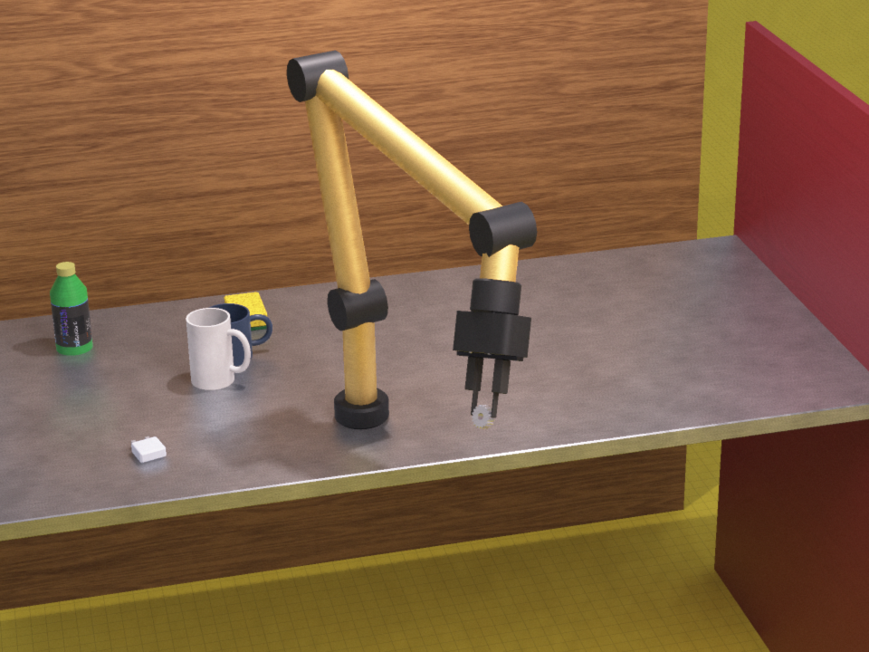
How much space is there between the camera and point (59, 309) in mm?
3114

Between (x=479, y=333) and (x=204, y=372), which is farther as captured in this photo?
(x=204, y=372)

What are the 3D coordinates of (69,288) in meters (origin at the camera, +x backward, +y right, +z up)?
(-3.105, -0.597, 0.061)

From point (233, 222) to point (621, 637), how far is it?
1.094 meters

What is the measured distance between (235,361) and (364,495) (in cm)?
85.8

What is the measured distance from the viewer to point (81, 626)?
374.8cm

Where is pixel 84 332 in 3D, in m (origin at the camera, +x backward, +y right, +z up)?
(-3.143, -0.578, -0.011)

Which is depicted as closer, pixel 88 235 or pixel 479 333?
pixel 479 333

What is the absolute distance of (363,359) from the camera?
2.873 m

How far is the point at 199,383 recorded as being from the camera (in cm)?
303.3

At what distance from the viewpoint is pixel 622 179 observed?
3.717 metres

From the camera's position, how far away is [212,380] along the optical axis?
9.926 feet

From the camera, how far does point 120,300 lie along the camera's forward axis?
140.71 inches

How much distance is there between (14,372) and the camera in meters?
3.098

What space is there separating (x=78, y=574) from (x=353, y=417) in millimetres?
1142

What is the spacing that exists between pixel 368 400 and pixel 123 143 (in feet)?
2.744

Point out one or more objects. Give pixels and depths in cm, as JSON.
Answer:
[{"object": "charger", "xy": [148, 449], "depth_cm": 283.0}, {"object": "gear", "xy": [482, 417], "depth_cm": 259.2}]
